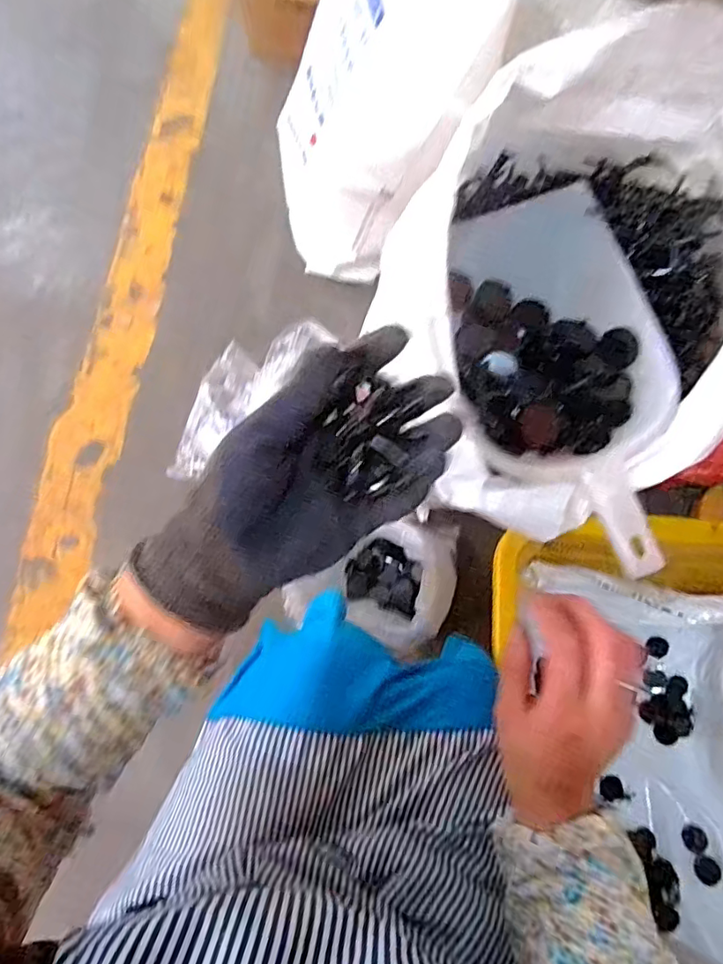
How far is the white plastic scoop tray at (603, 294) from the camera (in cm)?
46.9
